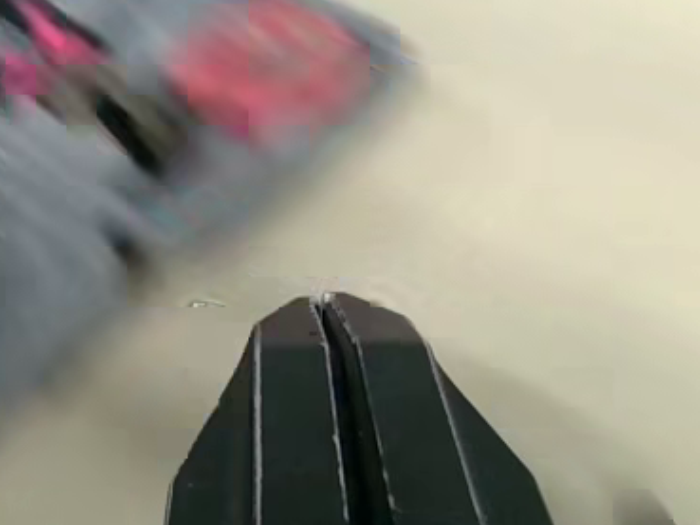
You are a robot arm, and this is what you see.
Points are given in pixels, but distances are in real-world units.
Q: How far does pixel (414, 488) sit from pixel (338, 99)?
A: 200 mm
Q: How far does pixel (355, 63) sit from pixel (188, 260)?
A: 103 mm
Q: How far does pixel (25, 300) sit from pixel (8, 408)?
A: 31 mm
